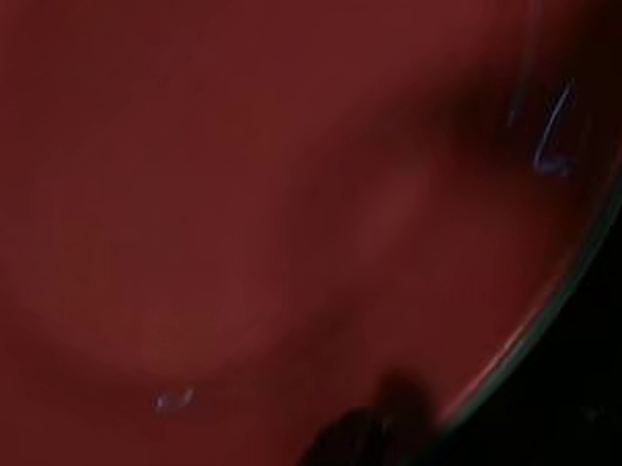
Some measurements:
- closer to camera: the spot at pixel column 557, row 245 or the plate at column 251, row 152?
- The spot at pixel column 557, row 245.
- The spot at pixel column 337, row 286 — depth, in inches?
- ~5.8in.
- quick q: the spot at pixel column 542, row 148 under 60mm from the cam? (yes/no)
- No.
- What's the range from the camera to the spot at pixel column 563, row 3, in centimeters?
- ~12.4cm.
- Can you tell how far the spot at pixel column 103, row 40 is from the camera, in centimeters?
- ~22.2cm.
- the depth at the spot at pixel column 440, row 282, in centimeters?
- ~12.6cm.
